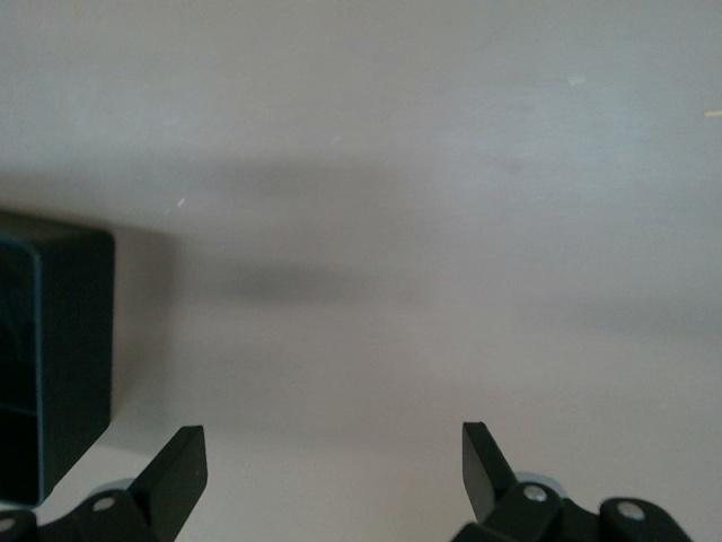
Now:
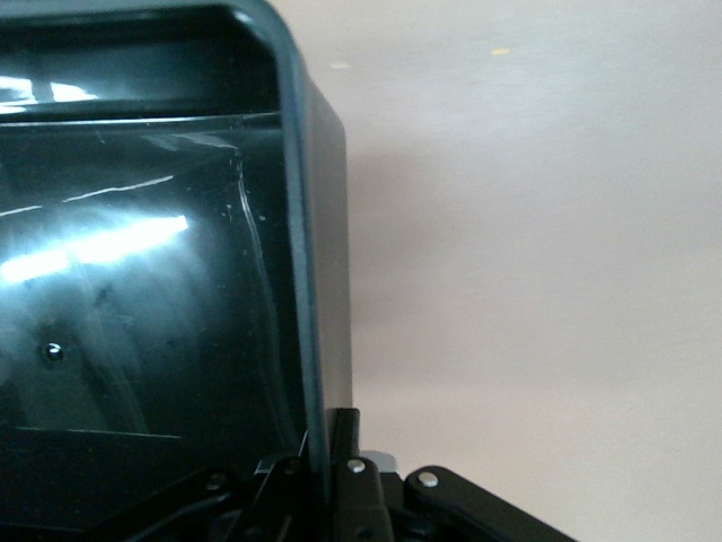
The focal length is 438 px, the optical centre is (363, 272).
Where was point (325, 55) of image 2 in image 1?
[568, 65]
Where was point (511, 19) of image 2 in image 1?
out of view
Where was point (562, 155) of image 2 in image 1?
out of view
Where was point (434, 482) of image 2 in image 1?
on the gripper
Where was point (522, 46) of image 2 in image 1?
out of view
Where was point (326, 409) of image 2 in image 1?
on the gripper
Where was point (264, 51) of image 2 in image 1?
on the gripper
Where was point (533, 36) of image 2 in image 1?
out of view
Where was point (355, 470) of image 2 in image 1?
on the gripper
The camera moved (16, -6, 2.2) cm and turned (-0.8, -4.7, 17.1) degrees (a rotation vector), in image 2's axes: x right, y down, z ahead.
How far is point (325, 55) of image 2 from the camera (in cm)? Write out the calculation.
In image 1: (568, 65)
Lens distortion: small
Corrected for the turn = (568, 65) rotated by (0.8, 4.7, -17.1) degrees = (539, -9)
Parallax in x = 539 - 325 = 214 px
Pixels from centre = 539 - 363 = 176 px
Depth = (focal length * move right - pixels from centre * move ahead) / parallax = (438 * 16 - 176 * 2.2) / 214 = (7008 - 387.2) / 214 = 6620.8 / 214 = 30.9 cm
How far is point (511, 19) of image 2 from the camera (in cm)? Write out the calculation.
In image 1: out of view, so can't triangulate
Depth by eye: about 28.7 cm
